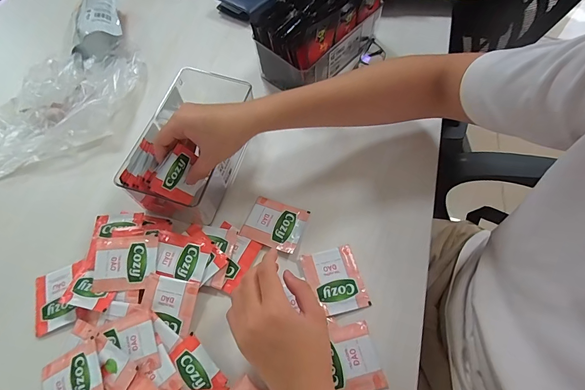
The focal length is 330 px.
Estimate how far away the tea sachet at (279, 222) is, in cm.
43.4
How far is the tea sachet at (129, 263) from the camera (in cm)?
40.5
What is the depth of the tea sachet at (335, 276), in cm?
39.2
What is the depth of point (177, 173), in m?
0.417
